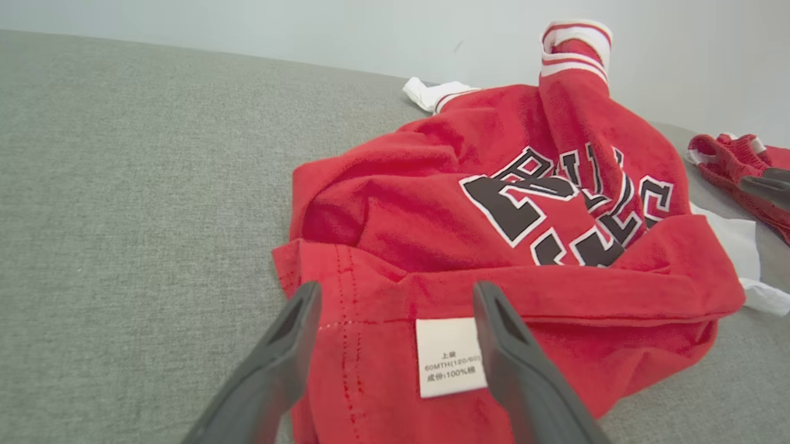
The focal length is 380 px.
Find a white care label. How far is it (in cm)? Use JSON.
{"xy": [450, 363], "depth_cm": 13.4}
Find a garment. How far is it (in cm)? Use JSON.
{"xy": [522, 187], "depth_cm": 19.3}
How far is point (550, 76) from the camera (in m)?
0.26
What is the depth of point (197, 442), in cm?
6.0
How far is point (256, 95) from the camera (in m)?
0.27
